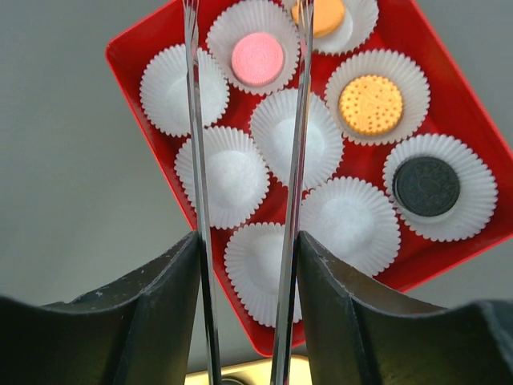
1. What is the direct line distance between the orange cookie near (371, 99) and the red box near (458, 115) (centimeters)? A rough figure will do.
approx. 6 centimeters
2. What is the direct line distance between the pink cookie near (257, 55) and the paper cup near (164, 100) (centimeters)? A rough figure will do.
approx. 8 centimeters
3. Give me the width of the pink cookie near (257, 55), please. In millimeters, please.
approx. 42 millimeters
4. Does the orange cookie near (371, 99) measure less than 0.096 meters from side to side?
yes
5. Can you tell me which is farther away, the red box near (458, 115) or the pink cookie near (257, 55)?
the pink cookie
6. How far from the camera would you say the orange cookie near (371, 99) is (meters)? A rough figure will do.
approx. 0.24 meters
